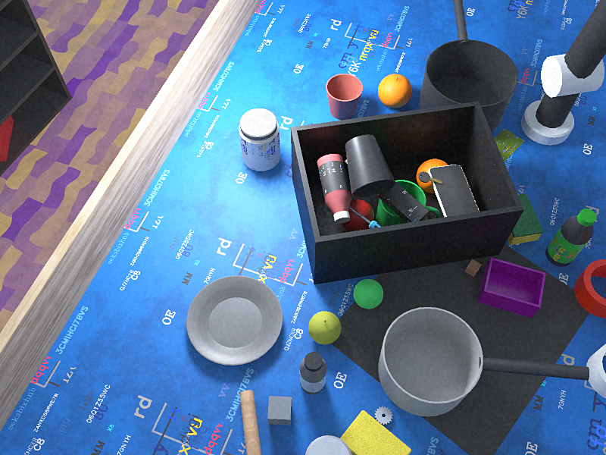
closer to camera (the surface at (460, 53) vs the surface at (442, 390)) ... The surface at (442, 390).
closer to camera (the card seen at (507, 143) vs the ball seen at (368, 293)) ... The ball.
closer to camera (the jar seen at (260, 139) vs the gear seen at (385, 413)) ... The gear.
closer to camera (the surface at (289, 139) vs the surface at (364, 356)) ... The surface at (364, 356).
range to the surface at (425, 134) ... 1.3 metres.
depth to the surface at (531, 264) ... 1.3 metres.
